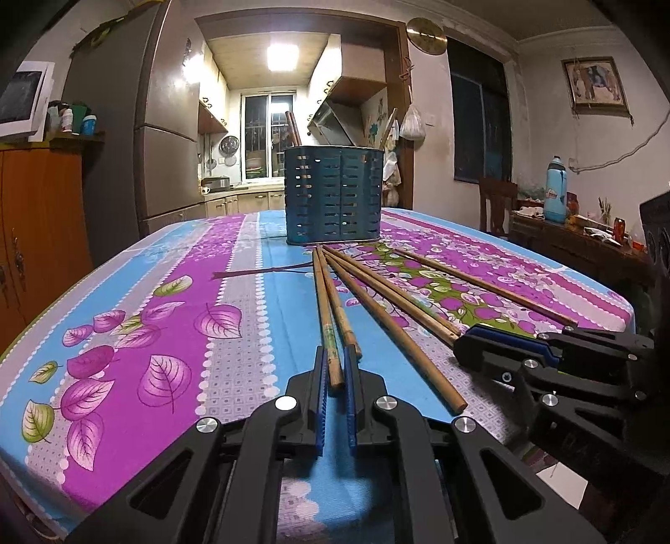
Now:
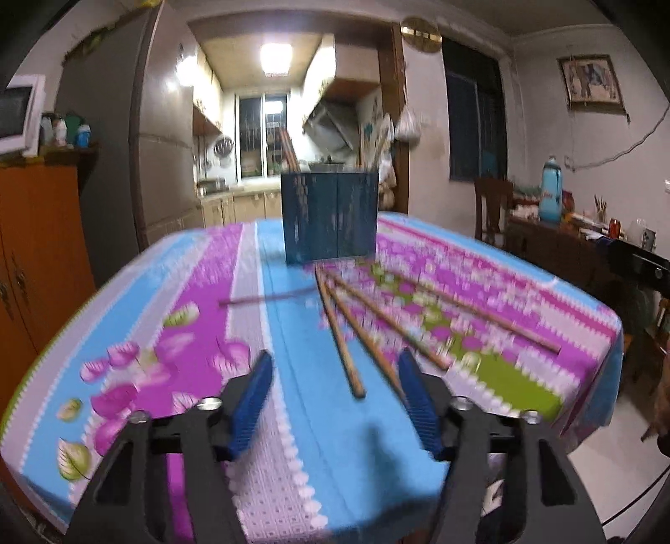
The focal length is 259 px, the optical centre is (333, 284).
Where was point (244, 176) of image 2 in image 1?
[248, 176]
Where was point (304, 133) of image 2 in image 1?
[309, 133]
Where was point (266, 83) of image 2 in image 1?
[273, 83]
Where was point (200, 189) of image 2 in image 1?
[204, 187]
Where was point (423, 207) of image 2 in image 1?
[427, 204]
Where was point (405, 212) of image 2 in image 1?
[409, 208]
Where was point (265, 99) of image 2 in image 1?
[271, 99]
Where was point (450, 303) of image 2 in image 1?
[459, 279]
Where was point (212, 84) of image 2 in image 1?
[219, 82]
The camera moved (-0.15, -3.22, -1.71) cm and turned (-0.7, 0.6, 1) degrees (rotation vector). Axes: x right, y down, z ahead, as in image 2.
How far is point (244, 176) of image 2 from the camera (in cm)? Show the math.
Match in image 1: (248, 176)
Lens distortion: too large to triangulate
Depth by eye ≈ 328.8 cm
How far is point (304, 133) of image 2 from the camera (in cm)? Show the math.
Match in image 1: (309, 133)
Lens distortion: too large to triangulate
Depth by eye ≈ 315.8 cm
